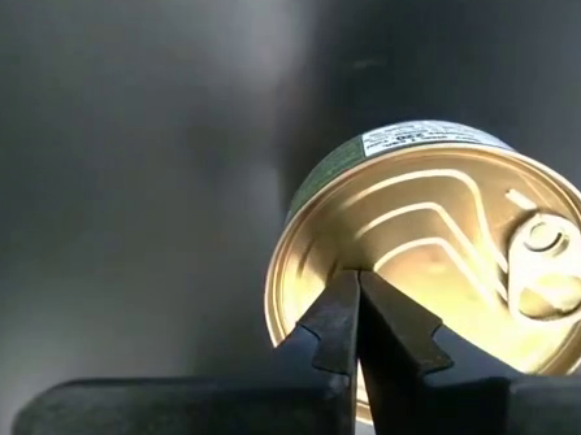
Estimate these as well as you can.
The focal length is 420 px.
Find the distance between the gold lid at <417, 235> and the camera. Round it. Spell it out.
Ten centimetres.
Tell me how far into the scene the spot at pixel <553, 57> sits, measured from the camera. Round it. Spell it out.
Eleven centimetres.
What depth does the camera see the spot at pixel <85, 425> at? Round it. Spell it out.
Four centimetres.
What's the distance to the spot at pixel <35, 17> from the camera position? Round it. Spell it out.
Twelve centimetres.
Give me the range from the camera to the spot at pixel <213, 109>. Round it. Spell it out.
Twelve centimetres.
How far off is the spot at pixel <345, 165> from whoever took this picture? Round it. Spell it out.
Ten centimetres.
